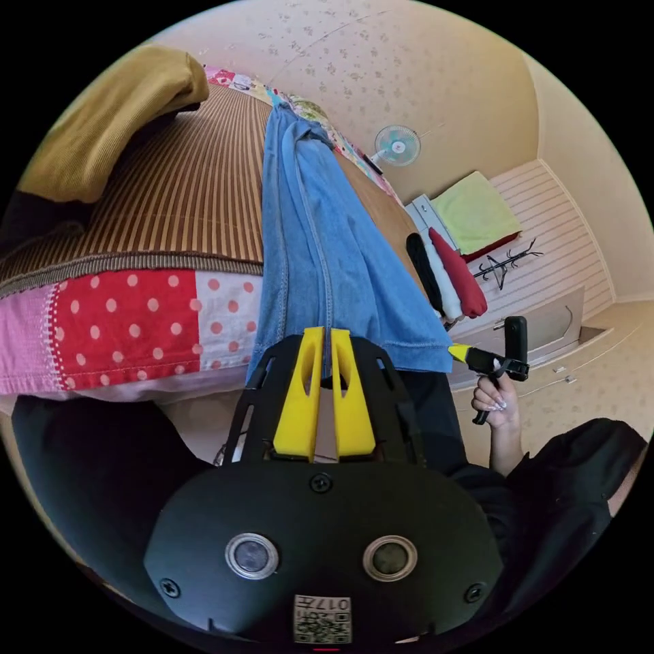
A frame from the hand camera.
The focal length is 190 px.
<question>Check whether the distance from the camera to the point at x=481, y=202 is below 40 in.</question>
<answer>No.</answer>
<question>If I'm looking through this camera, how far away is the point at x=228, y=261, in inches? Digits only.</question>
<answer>5.9</answer>
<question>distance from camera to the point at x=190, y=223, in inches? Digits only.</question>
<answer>5.2</answer>
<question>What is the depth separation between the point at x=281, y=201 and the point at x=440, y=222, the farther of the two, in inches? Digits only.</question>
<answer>60.0</answer>
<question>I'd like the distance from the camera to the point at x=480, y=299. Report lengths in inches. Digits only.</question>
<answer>26.1</answer>
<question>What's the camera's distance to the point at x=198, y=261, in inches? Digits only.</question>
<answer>5.1</answer>
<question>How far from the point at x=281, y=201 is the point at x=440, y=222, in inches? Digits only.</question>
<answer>89.9</answer>
